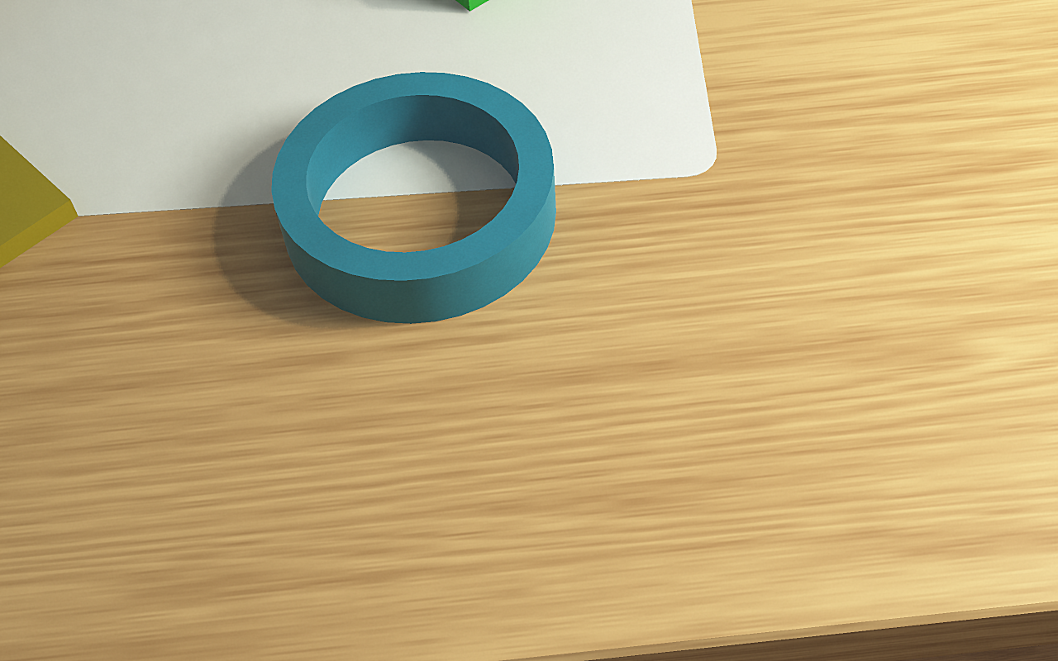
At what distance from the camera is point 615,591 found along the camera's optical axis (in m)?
0.417

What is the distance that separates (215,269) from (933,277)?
25.5 centimetres

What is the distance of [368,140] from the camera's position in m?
0.524

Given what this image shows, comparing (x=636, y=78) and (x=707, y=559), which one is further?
(x=636, y=78)

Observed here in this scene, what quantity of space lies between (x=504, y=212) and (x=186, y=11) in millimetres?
199

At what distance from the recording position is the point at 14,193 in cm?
51.4

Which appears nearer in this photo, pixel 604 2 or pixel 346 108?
pixel 346 108

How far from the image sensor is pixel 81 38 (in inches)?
22.78

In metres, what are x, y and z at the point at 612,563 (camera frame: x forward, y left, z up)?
(0.423, -0.025, -0.071)

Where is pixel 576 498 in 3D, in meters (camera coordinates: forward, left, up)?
(0.437, -0.015, -0.053)

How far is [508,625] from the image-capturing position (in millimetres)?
412

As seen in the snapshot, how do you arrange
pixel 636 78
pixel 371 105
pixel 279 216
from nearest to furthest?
1. pixel 279 216
2. pixel 371 105
3. pixel 636 78

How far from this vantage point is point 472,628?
0.412 m

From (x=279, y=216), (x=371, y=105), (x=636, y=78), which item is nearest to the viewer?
(x=279, y=216)

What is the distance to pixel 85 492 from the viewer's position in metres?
0.447

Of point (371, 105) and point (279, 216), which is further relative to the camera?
point (371, 105)

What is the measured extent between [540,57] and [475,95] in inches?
2.23

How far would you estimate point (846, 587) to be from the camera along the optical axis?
1.358 feet

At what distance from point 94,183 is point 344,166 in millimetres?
96

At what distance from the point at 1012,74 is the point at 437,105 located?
8.84 inches

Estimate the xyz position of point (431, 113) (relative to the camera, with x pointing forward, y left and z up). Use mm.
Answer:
(521, 37, 82)

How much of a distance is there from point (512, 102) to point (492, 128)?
0.012 m

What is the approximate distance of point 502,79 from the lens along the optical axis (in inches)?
21.70
